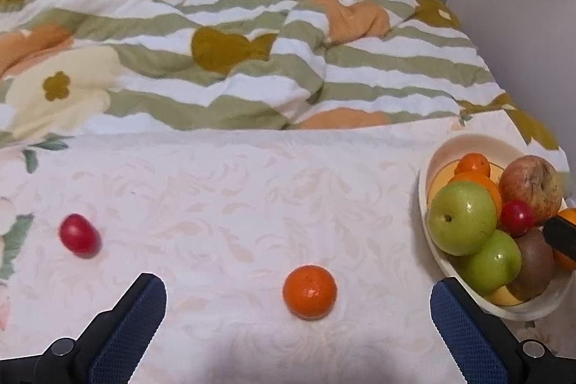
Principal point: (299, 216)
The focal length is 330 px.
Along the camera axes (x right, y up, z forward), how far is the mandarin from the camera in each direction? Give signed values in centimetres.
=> (0.6, -7.0, 21.0)
